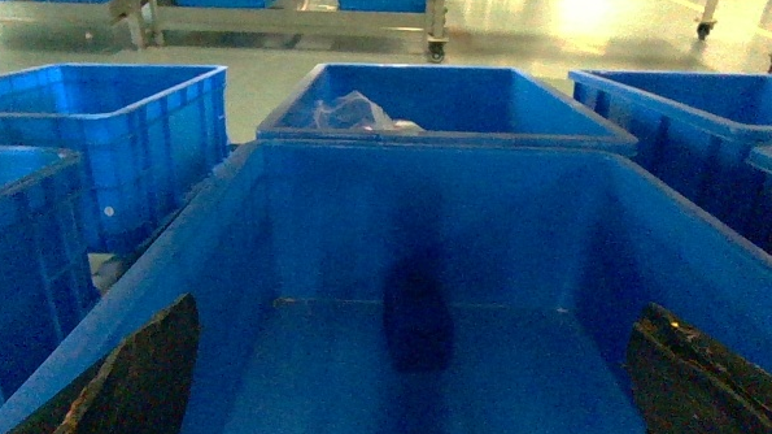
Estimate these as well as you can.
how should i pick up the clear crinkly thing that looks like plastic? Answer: pinch a raised fold gently and lift it slowly so it doesn't snag or tear.
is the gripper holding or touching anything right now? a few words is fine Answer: nothing that i can see
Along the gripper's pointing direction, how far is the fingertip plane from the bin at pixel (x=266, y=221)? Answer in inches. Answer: The approach-axis offset between the TCP and the bin at pixel (x=266, y=221) is 12.8 inches.
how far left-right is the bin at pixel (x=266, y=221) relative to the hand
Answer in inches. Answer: The side-to-side move that centers the gripper on the bin at pixel (x=266, y=221) is 3.8 inches to the left.
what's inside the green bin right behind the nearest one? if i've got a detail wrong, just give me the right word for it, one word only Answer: blue
